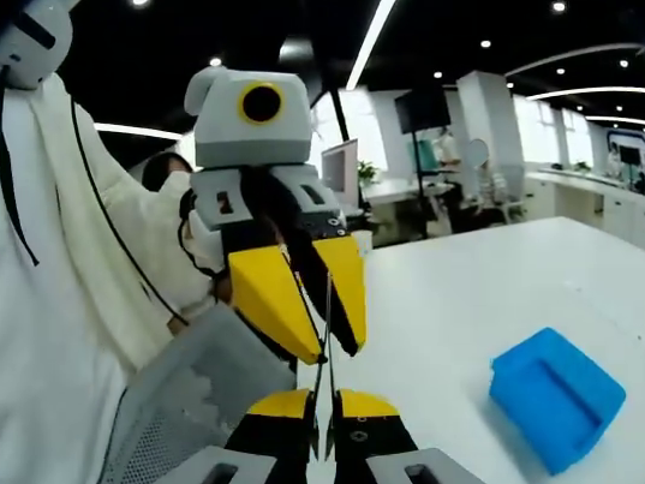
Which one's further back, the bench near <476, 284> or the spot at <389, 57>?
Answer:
the spot at <389, 57>
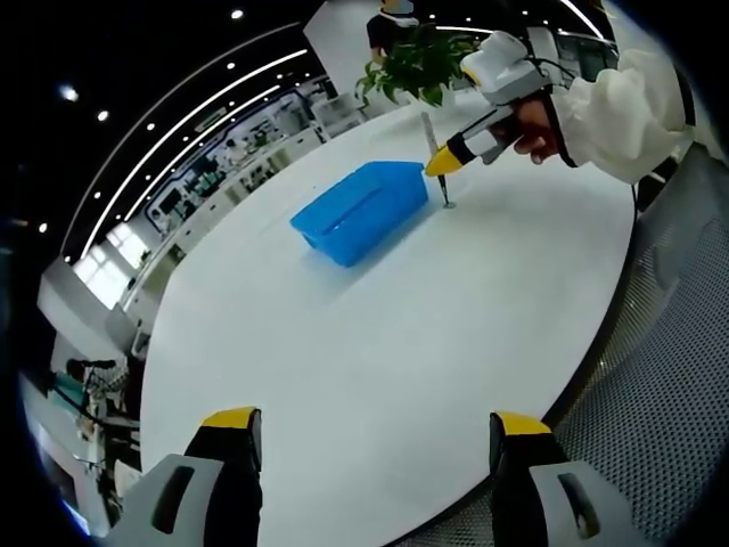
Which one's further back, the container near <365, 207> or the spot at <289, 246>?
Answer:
the spot at <289, 246>
